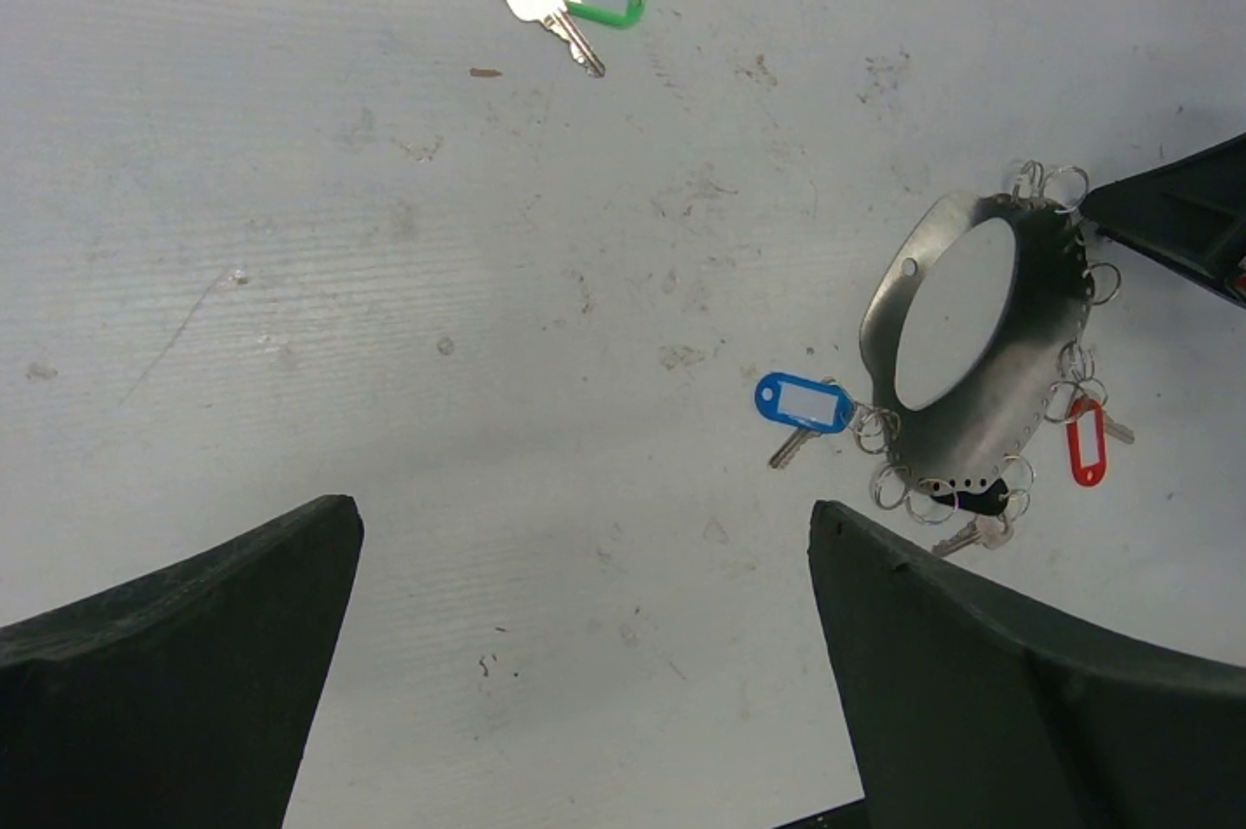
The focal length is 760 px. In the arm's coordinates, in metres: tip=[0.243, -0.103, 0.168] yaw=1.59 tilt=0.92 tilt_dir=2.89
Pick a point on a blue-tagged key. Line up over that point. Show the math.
Blue-tagged key: pixel (802, 404)
Going straight down, the gripper lands at: (461, 465)
Gap right in the image ≈ 0.157 m
Gap up in the image ≈ 0.027 m
Image right, in the arm's axes = (cos(yaw), sin(yaw)) = (cos(1.59), sin(1.59)) = (-0.019, 1.000)
Image up, in the arm's axes = (-sin(yaw), cos(yaw)) = (-1.000, -0.019)
Move = gap right × image right + gap up × image up = 0.157 × (-0.019, 1.000) + 0.027 × (-1.000, -0.019) = (-0.030, 0.156) m
New position = tip + move = (0.243, -0.103) + (-0.030, 0.156) = (0.213, 0.053) m
Length of the move = √((-0.030)² + 0.156²) = 0.159 m
Lined up before moving (within 0.02 m)? 0.159 ≥ 0.02, so no
